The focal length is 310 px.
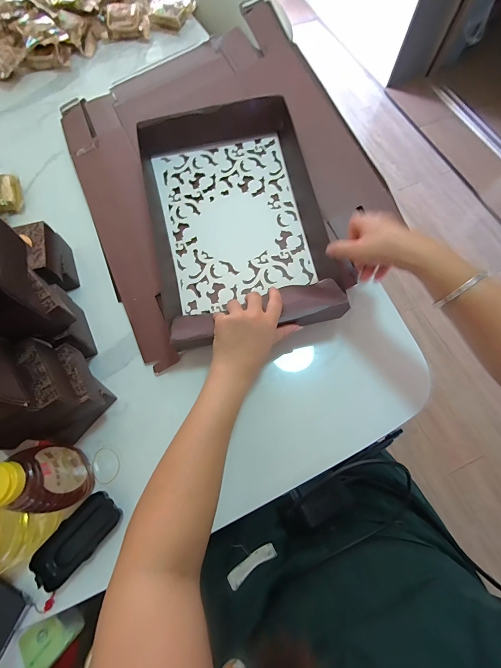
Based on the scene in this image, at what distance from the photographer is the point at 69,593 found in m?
0.39

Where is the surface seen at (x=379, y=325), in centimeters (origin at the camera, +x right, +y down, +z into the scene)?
(21.2, -1.4, 50.7)

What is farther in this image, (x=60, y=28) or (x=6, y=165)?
(x=60, y=28)

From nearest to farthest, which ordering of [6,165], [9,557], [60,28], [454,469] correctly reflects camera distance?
[9,557] → [6,165] → [60,28] → [454,469]

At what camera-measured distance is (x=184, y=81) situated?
0.65 m

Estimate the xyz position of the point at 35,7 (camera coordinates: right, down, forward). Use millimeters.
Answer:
(-516, -782, 737)

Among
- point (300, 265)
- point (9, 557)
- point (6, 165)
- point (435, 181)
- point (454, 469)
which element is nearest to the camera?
point (9, 557)

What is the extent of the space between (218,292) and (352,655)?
435 millimetres

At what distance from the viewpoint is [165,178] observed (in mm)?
568

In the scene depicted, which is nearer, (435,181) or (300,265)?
(300,265)

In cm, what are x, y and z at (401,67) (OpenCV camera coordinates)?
(83.8, -148.2, 171.3)

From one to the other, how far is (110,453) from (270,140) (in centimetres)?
60.3

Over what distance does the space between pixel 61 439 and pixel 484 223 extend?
71.65 inches

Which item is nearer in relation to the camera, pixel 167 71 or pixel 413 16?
pixel 167 71

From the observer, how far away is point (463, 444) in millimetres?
1142

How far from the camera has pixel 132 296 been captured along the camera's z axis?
1.699 feet

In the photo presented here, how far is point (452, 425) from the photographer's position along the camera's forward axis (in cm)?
114.4

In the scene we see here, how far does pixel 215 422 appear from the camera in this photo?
35.4 centimetres

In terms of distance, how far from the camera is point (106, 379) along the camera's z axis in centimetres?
47.8

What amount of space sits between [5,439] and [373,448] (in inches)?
20.07

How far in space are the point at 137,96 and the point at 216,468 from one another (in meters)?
0.75

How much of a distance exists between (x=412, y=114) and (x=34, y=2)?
176.8 centimetres

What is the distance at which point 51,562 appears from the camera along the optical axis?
0.39 m
